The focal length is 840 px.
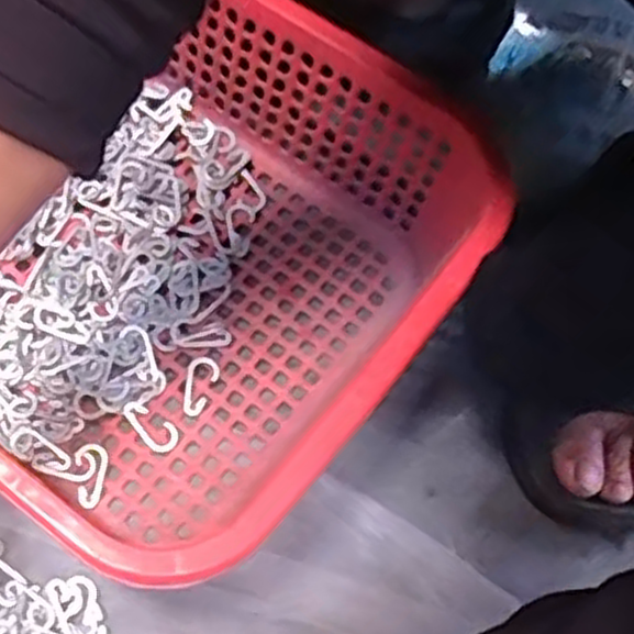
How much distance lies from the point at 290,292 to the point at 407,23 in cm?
19.3

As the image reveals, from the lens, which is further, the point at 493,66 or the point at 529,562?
the point at 493,66

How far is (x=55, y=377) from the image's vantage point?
462 millimetres

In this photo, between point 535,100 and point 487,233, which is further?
point 535,100

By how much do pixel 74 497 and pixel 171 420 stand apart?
0.235 feet

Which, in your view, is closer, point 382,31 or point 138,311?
point 138,311

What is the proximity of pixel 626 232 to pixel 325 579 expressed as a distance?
22.4 cm

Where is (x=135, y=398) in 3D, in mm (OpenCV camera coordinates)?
(-105, 47, 473)

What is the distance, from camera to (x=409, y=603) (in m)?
0.43

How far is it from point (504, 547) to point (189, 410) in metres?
0.19

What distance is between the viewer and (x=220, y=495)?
1.509 feet

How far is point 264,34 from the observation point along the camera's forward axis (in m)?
0.50

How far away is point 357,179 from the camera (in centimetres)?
53.9

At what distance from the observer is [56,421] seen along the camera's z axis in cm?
46.0

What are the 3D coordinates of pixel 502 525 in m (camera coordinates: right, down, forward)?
(0.100, 0.118, 0.482)

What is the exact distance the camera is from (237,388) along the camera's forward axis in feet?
1.61

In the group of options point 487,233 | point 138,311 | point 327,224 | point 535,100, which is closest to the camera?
point 487,233

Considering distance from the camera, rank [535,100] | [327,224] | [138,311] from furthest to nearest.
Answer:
1. [535,100]
2. [327,224]
3. [138,311]

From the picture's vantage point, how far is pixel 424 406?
1.661ft

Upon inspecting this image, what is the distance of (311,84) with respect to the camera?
20.08 inches

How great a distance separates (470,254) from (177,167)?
0.21 metres

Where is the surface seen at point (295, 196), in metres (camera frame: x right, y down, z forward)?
(-0.017, -0.075, 0.555)

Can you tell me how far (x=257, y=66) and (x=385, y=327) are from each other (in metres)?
0.17
